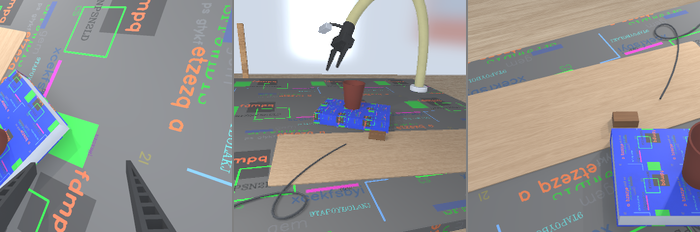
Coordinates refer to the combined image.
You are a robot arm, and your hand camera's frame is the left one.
> Camera distance of the book at column 22, row 147?
It's roughly 28.6 centimetres from the lens.
> Which is nearest the camera out of point column 63, row 227 and point column 8, row 117?
Point column 63, row 227 is closest.
> Judge whether point column 0, row 133 lies more than 50 centimetres away from the camera. True or false?
False
> How far does point column 223, row 53 lie from the point of view of this shot?
The depth is 27.3 centimetres.
> Where along the depth axis is point column 34, row 222, counting from the camera?
Approximately 28.2 centimetres.
> I need the actual distance from the book at column 22, row 147 to point column 8, row 117, not the on-screen one.
It's about 6.8 centimetres.
> Please estimate how far point column 223, row 53 lies from point column 65, row 153.
About 28.5 centimetres apart.
